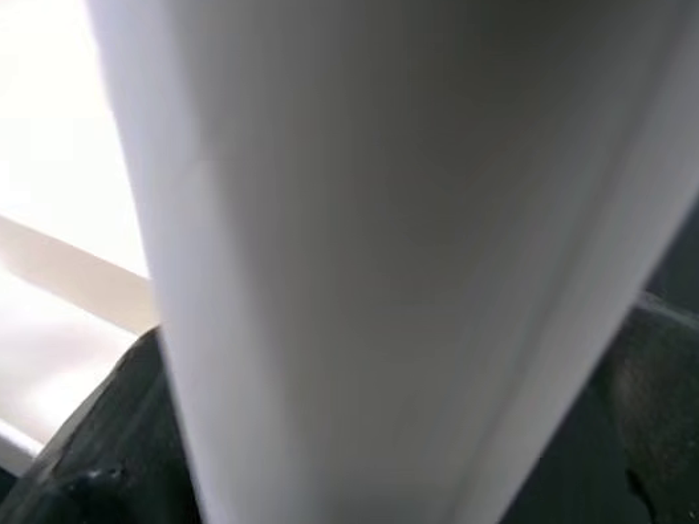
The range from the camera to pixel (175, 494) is 6.4 cm.
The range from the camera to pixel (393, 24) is 4.9 cm.
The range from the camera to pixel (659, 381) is 6.9 cm.
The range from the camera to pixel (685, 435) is 6.6 cm.
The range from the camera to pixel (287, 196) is 5.5 cm.
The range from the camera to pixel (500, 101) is 5.3 cm.
